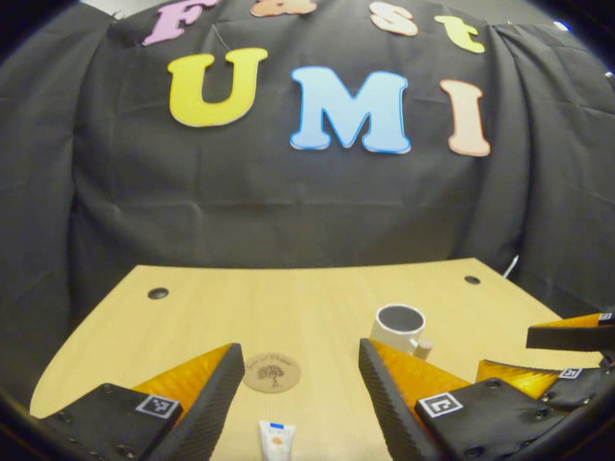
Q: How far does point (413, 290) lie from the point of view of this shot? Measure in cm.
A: 62.0 cm
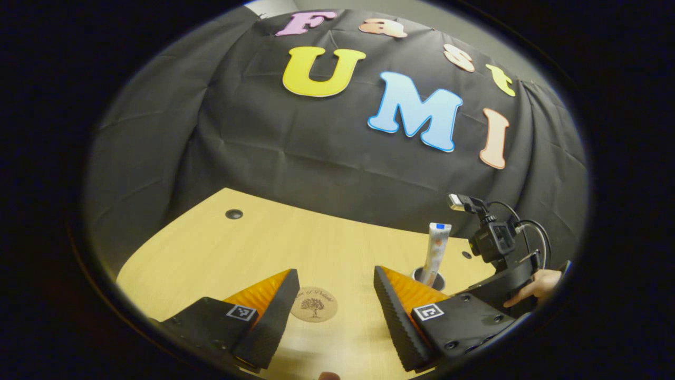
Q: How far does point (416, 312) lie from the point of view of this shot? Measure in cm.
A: 6.3 cm
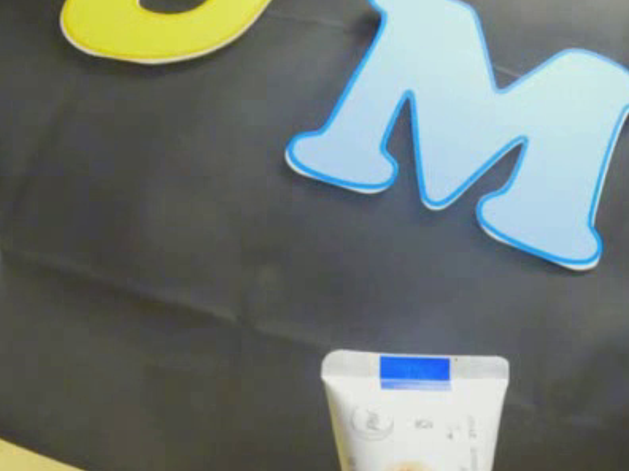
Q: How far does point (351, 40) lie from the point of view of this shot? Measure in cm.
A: 59.8 cm
